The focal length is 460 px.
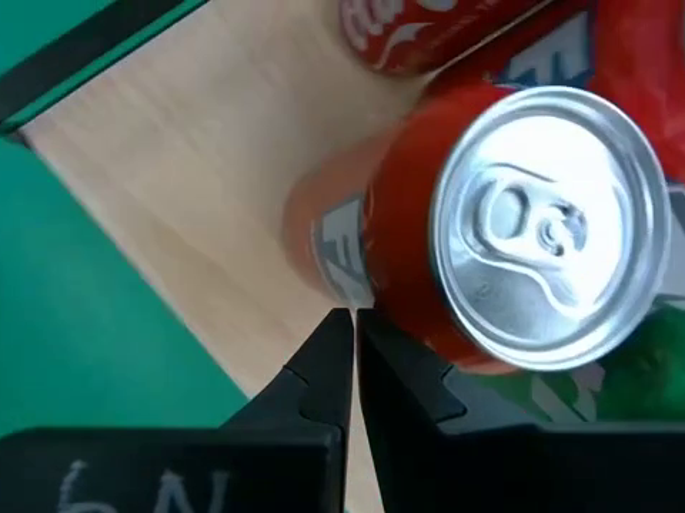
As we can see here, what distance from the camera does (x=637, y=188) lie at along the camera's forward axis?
102 mm

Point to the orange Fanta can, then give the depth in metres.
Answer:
(535, 214), 0.094 metres

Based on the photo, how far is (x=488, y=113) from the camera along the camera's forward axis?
90 millimetres

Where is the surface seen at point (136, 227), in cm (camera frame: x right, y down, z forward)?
(-8.2, -1.2, 17.9)

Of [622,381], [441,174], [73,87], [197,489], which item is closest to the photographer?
[197,489]

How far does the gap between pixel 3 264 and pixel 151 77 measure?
7.95 inches

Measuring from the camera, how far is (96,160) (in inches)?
6.81

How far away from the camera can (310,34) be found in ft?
0.636

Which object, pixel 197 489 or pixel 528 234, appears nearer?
pixel 197 489

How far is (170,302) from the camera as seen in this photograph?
0.609ft

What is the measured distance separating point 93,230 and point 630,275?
12.21 inches

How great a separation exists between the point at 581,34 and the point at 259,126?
12.0 centimetres

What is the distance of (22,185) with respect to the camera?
29.2 centimetres

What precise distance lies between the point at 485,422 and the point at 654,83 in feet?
0.302

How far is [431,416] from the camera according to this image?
6.2 centimetres

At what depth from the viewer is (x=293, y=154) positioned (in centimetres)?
19.6

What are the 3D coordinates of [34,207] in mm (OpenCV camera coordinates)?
(-204, -33, 295)

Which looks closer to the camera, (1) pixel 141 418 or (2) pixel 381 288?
(2) pixel 381 288
